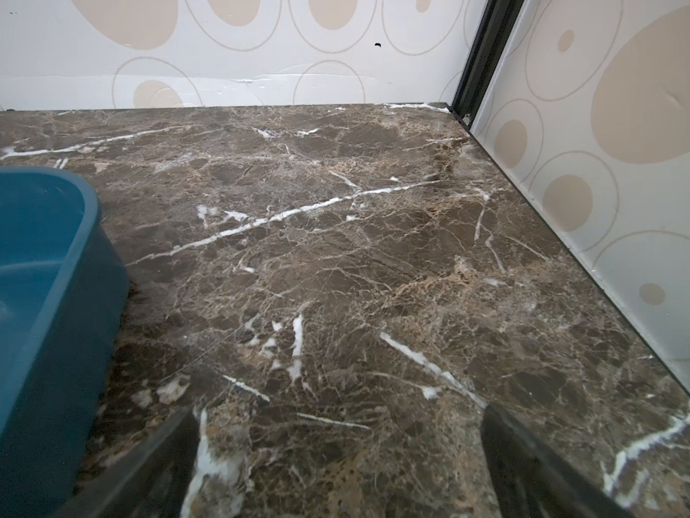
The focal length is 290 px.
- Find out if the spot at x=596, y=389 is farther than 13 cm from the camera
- Yes.
